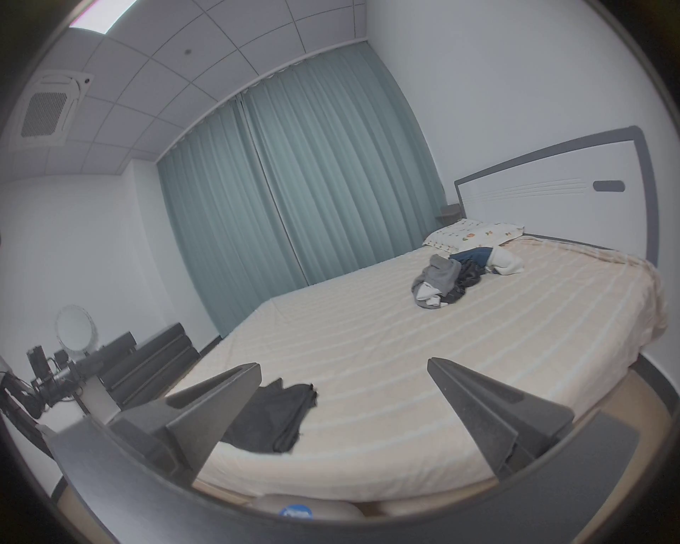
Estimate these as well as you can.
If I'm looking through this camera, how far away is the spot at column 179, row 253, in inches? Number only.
79.9
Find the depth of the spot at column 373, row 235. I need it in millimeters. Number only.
1817
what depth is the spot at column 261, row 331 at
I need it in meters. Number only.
1.000
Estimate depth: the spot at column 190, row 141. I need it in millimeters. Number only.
1669
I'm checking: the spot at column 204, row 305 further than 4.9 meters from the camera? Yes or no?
no
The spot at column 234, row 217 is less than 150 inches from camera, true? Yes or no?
yes
